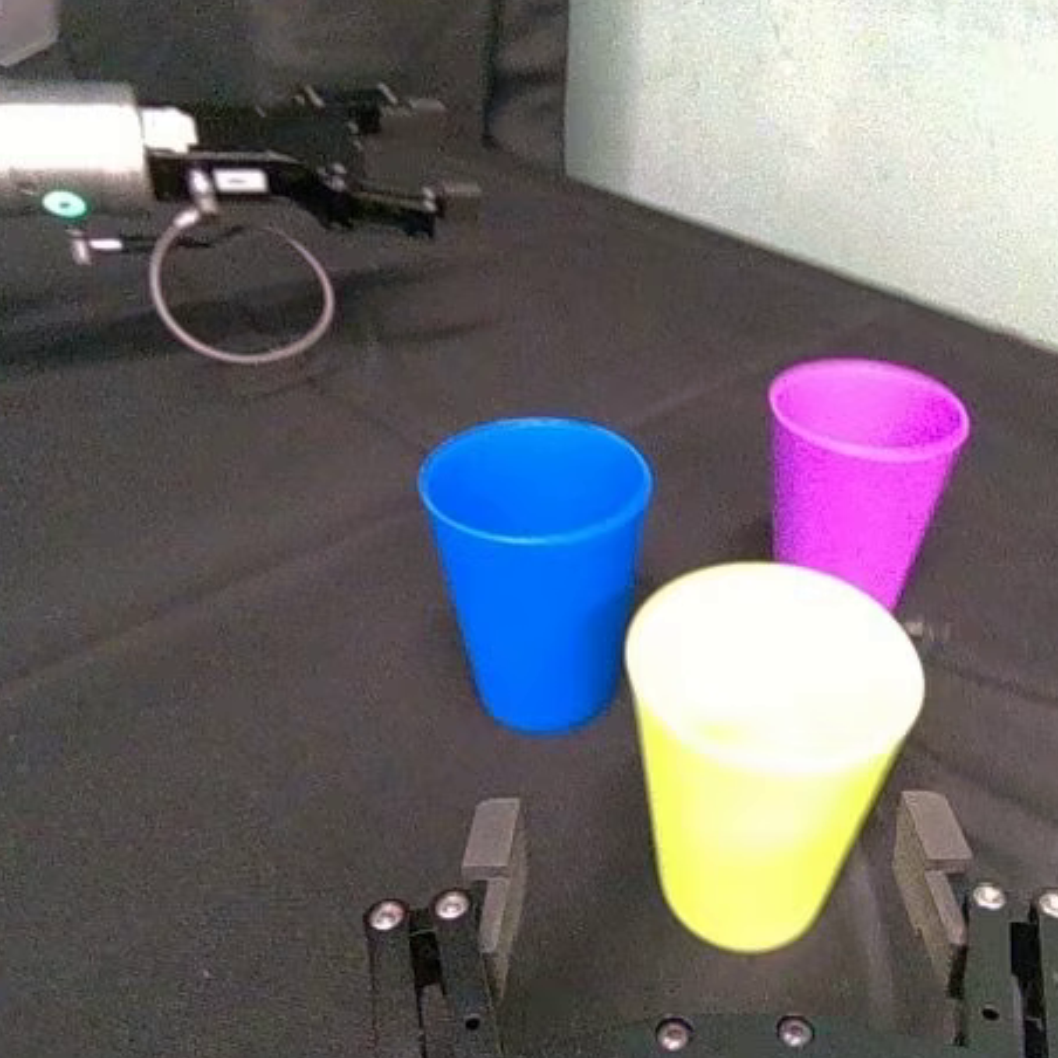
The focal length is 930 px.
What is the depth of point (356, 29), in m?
0.83
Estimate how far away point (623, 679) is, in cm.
30.8
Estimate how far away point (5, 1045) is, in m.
0.21
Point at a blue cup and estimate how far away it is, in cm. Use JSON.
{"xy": [532, 565], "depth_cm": 23.7}
